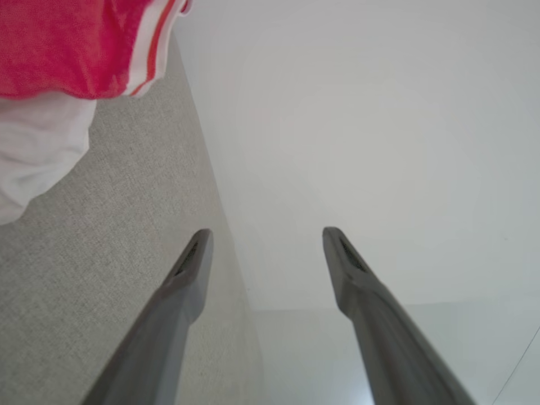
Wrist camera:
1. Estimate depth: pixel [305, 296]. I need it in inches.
31.3 inches.
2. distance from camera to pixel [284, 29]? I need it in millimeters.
452 millimeters.
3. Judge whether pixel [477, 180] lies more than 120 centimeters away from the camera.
No.
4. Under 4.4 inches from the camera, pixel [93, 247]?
No.
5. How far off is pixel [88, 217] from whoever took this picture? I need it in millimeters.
174 millimeters.
